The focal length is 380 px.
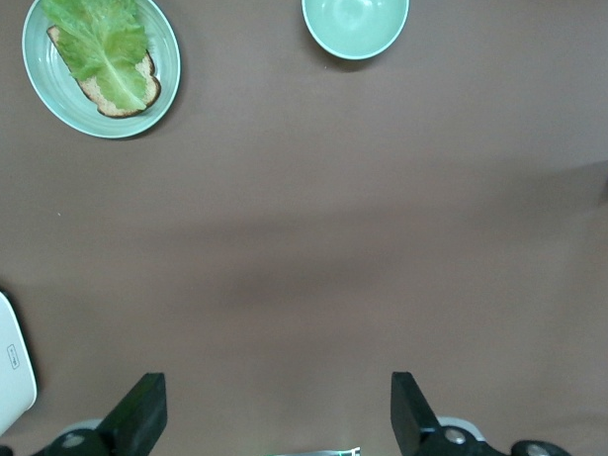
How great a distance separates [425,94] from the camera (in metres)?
0.56

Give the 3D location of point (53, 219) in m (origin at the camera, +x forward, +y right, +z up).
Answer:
(0.570, -0.375, 0.013)

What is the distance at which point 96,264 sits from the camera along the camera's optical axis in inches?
23.20

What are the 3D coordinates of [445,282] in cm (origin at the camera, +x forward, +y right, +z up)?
(63.0, 23.4, -9.0)

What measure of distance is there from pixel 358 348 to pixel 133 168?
18.05 inches

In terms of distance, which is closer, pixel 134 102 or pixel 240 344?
pixel 134 102

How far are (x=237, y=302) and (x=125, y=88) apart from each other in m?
0.35

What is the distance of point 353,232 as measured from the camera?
60.1 cm

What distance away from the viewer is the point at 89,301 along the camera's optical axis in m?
0.60

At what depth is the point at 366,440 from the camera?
69.4 centimetres

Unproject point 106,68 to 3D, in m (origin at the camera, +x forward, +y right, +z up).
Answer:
(0.494, -0.255, 0.205)

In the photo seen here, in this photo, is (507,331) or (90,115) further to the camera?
(507,331)

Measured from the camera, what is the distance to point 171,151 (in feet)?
1.83

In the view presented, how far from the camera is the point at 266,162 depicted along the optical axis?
22.40 inches

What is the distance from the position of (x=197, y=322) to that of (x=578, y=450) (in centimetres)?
76.4

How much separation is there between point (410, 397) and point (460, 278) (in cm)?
55.2

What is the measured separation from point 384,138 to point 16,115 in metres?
0.52

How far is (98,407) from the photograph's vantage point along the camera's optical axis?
64.7 cm

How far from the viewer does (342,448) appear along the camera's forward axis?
0.70 metres

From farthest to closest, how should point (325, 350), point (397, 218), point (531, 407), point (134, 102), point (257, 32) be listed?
point (531, 407) → point (325, 350) → point (397, 218) → point (257, 32) → point (134, 102)

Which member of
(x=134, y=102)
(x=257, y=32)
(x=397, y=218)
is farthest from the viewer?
(x=397, y=218)

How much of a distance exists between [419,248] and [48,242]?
0.57 meters
